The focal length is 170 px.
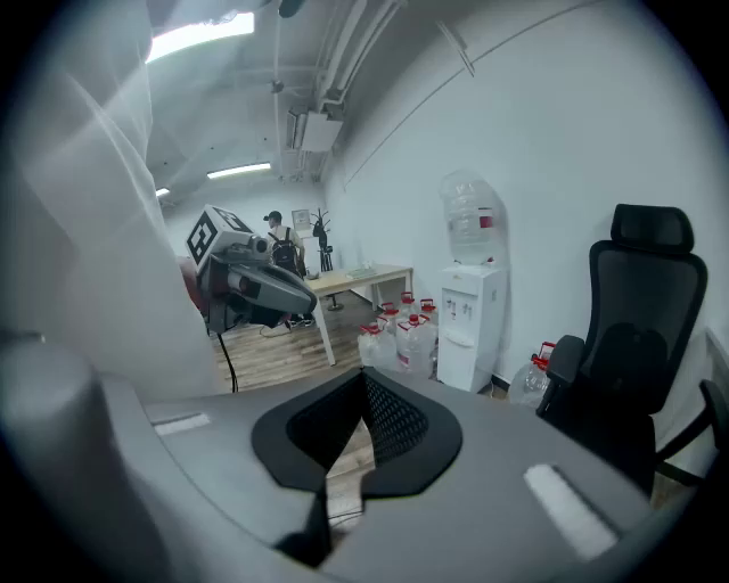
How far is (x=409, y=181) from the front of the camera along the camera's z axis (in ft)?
4.66

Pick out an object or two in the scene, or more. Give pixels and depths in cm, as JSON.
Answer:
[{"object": "dispenser", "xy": [469, 323], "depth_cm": 84.5}]

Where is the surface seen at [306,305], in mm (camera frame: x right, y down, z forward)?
(-66, 21, 189)

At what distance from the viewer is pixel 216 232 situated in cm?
16.0

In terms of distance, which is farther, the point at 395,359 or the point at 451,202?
the point at 395,359

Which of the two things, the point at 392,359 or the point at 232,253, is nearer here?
the point at 232,253

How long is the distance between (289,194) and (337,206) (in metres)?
1.89

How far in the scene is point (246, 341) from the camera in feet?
7.02

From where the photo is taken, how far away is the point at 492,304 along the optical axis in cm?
79.8

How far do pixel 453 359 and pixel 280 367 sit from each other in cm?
156.4

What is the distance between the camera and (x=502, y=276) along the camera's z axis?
803 millimetres

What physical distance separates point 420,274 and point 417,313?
0.37 m

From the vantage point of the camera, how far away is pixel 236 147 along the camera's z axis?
2382mm

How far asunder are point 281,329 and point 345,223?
226.1 cm

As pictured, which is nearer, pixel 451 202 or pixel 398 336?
pixel 451 202

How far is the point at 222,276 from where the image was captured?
0.568 ft

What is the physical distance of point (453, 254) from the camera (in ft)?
3.05

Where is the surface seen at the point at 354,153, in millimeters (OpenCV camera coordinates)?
(-161, -2073, 2280)
